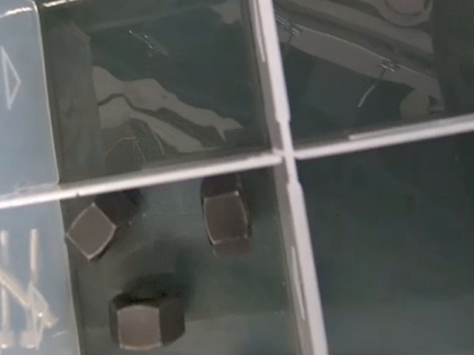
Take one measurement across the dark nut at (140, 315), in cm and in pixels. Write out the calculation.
True span ≈ 2.3 cm
Edges: (109, 317), (183, 314)
Span in the image = √((183 - 109)² + (317 - 314)²) = 74 px
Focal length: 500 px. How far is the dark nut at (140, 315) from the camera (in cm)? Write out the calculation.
Distance from the camera = focal length · true span / span in the image = 500 · 2.3 / 74 = 15.5 cm
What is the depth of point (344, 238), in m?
0.15
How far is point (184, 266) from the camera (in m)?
0.16
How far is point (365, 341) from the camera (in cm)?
15.2
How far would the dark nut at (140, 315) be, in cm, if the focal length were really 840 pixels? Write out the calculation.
Distance from the camera = focal length · true span / span in the image = 840 · 2.3 / 74 = 26.1 cm
